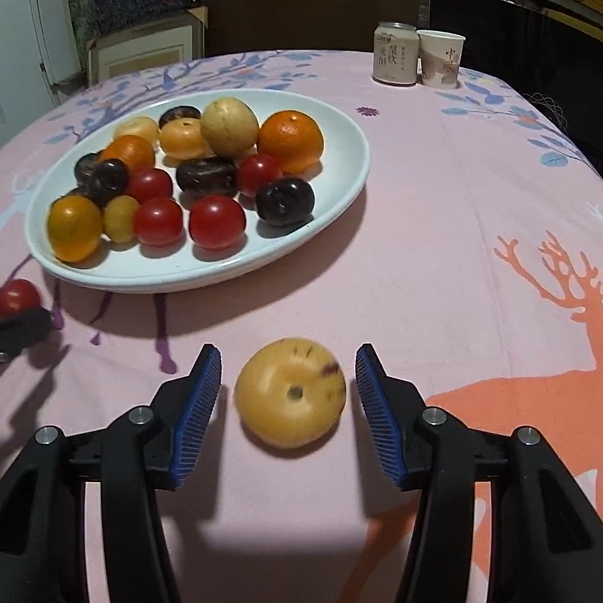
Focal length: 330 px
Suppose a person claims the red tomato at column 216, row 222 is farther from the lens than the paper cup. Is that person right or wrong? wrong
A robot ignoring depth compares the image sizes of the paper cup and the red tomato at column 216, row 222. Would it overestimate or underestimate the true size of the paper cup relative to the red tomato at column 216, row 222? underestimate
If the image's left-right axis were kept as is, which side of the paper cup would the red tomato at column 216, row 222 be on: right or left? left
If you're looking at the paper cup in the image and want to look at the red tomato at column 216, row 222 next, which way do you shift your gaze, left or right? left
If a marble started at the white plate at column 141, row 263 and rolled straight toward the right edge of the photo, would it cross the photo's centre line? yes
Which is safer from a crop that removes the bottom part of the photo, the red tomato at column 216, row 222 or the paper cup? the paper cup
